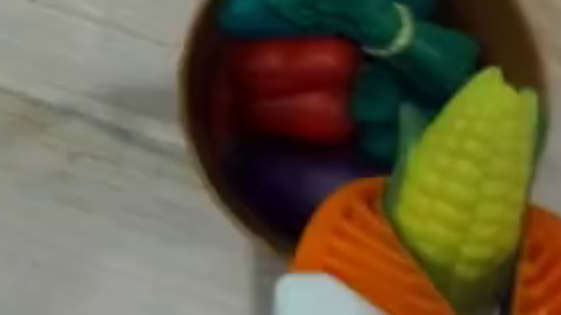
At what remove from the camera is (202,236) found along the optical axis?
0.375 metres

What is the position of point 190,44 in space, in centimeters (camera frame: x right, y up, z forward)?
(-3.8, 4.7, 30.7)

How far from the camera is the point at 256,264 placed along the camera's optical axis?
1.224 ft

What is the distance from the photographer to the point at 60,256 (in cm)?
37.3

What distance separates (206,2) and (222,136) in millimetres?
72

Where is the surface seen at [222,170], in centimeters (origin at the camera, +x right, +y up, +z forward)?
(-2.8, -0.6, 34.6)

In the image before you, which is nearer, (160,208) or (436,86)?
(436,86)

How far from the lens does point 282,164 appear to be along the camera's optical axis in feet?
1.137

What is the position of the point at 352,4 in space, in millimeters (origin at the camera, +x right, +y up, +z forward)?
(28, 60, 294)

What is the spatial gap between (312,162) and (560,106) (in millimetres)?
147

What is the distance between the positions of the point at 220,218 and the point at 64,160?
0.090 metres

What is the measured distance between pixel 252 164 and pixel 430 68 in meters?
0.095

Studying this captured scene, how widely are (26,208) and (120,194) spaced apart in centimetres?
5.1

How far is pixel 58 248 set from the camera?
1.226ft

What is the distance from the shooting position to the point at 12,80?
0.398m

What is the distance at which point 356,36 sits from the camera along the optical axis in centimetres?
30.9

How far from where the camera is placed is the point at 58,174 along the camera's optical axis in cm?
38.6

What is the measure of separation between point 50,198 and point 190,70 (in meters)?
0.122

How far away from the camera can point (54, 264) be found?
0.372 metres
